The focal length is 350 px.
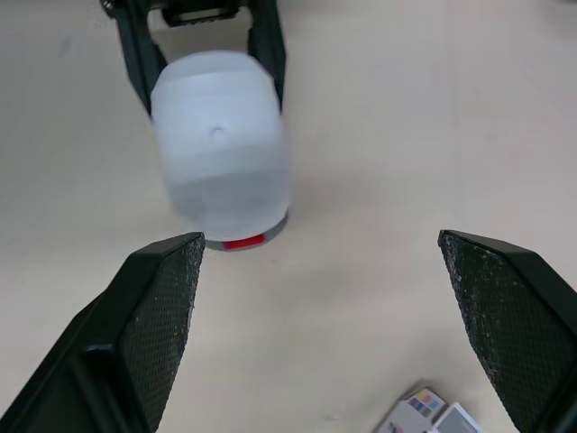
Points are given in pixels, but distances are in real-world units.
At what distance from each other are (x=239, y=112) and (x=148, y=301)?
8.6 cm

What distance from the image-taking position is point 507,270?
0.071 m

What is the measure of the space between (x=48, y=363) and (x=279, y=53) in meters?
0.150

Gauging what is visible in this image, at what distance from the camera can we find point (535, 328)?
0.211ft

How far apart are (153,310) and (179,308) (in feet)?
0.051

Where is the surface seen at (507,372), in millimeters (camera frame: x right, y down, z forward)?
(45, 32, 73)

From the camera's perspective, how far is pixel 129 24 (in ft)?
0.492

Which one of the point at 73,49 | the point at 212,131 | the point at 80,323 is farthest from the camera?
the point at 73,49

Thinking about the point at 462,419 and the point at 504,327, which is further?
the point at 462,419

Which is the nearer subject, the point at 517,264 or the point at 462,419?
the point at 517,264

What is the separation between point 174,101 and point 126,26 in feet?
0.170

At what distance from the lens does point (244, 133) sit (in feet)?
0.424

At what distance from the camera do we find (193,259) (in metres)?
0.094

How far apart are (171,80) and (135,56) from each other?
0.034m

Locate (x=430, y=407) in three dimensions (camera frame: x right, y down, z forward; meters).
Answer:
(0.084, 0.113, 0.209)

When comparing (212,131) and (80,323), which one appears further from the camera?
(212,131)

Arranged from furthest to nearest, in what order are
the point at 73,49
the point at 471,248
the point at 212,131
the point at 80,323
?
the point at 73,49 → the point at 212,131 → the point at 471,248 → the point at 80,323

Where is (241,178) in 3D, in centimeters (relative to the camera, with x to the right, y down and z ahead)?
(-1.8, -1.4, 13.1)

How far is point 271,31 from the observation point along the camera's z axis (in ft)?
0.529

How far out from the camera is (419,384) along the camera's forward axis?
232mm

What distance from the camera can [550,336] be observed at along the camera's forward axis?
0.201 ft

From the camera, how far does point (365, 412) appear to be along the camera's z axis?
0.228m

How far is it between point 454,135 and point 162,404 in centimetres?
24.6
